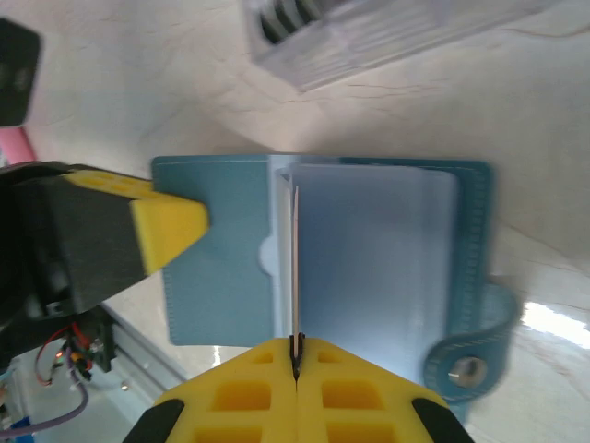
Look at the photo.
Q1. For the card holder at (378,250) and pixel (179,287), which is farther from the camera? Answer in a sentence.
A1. As for the card holder at (378,250) and pixel (179,287), the farther away is pixel (179,287).

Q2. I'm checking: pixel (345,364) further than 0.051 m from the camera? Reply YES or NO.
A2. YES.

